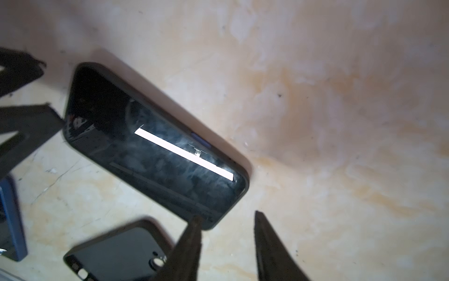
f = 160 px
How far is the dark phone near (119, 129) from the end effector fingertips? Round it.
11 centimetres
